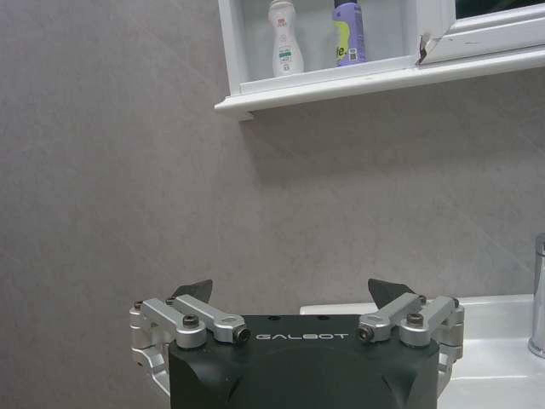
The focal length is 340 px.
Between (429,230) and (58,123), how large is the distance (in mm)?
756

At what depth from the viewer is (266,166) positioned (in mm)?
623

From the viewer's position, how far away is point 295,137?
60.6 cm

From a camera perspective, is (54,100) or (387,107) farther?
(54,100)

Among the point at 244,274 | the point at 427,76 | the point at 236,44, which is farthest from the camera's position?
the point at 244,274

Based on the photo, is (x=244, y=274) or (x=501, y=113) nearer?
(x=501, y=113)

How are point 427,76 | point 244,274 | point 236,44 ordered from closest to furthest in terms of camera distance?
point 427,76 < point 236,44 < point 244,274

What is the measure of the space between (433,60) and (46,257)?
836 mm

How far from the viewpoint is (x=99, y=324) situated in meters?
0.742

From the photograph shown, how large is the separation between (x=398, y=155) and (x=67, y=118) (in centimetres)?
65.3

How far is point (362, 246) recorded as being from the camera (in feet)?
2.013

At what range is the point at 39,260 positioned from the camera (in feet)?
2.437

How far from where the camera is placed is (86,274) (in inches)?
28.67

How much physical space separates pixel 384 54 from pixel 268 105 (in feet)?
0.756

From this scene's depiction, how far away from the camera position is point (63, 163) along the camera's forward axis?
2.292ft

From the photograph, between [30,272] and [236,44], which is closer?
[236,44]

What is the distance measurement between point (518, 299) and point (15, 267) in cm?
102.1

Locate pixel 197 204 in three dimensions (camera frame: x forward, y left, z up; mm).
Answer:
(660, 148, 9)

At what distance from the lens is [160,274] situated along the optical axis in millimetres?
697

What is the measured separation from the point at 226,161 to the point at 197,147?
6.5 cm

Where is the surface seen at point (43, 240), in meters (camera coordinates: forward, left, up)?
(0.734, 0.506, -0.070)

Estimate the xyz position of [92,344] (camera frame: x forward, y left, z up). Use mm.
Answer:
(754, 410, -308)

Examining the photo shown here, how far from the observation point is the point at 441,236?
23.13 inches
